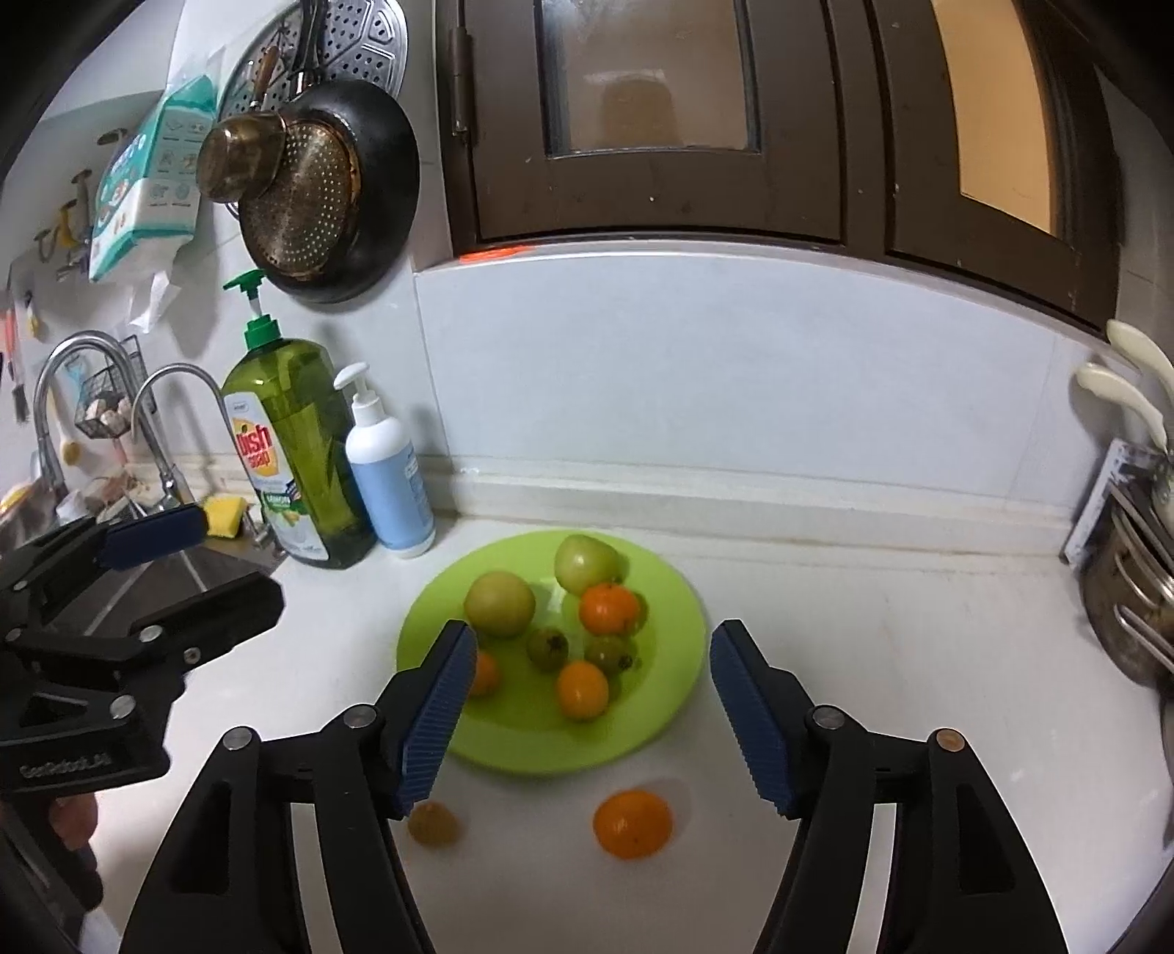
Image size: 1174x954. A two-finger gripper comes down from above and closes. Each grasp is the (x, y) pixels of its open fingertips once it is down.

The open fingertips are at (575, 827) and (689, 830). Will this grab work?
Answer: Yes

